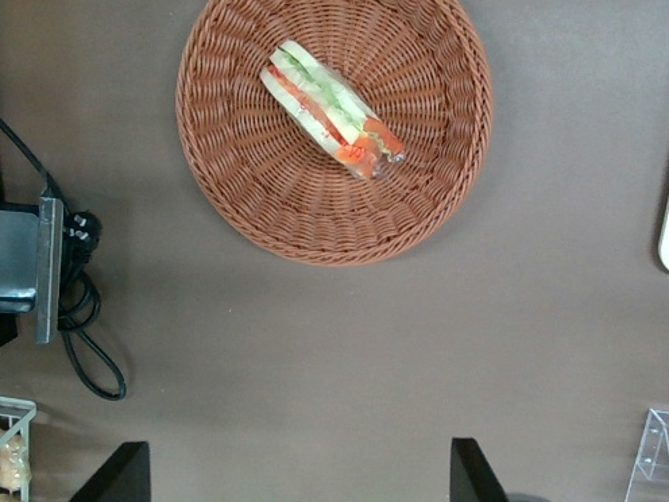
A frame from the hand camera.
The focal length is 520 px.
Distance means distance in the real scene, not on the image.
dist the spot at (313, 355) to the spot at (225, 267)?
around 14.1 cm
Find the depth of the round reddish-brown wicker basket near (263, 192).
around 54.9 cm
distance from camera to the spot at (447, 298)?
around 57.4 cm
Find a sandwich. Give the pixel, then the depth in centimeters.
(331, 114), 42.3 cm
